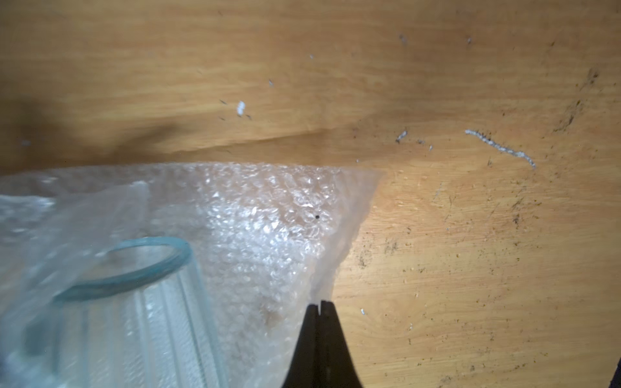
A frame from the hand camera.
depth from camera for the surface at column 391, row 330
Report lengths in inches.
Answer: 7.7 inches or so.
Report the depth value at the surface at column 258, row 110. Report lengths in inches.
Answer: Looks like 5.6 inches.
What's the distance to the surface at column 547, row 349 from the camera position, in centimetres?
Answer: 21.3 centimetres, roughly.
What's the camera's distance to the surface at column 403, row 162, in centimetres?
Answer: 15.7 centimetres from the camera.
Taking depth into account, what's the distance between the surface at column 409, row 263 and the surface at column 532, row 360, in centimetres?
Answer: Looks like 17.5 centimetres.
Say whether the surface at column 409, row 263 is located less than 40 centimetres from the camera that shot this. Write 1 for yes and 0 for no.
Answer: 1
